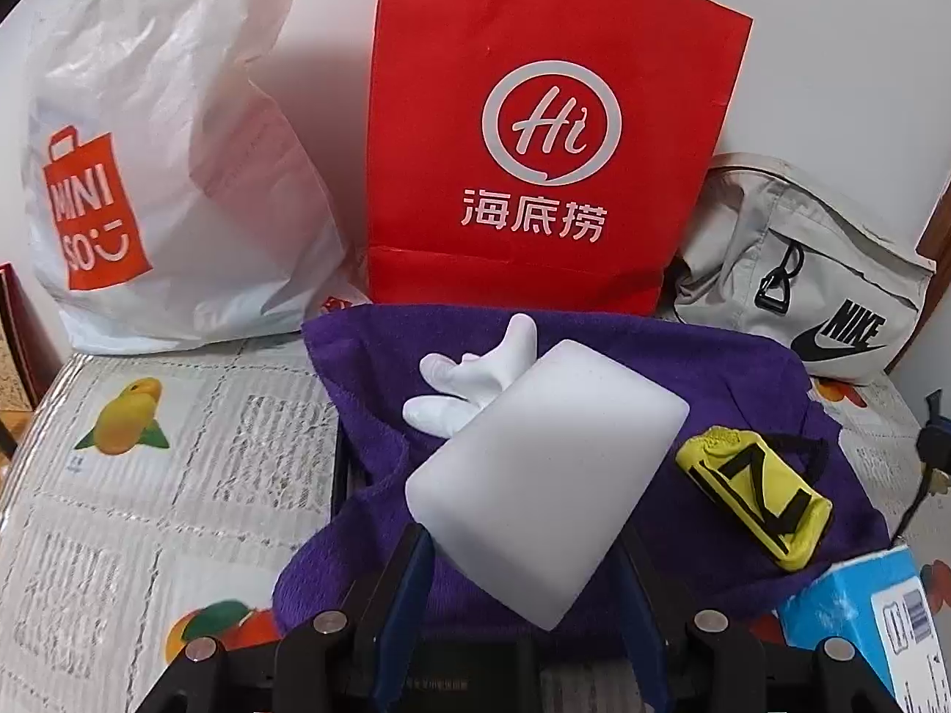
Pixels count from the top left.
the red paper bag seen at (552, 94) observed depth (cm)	21.7
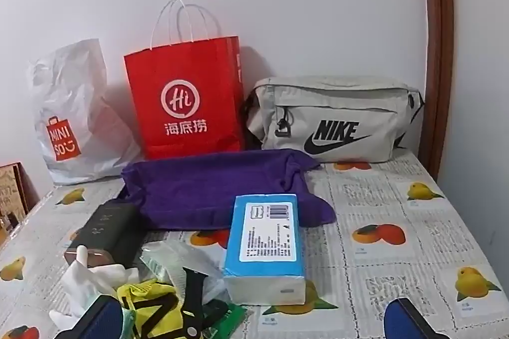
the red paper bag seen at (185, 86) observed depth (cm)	59.4
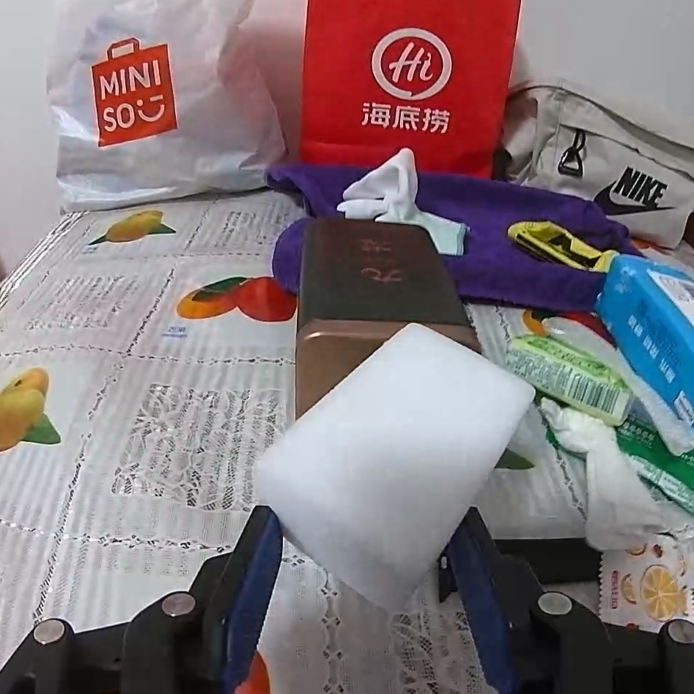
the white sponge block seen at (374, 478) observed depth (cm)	10.6
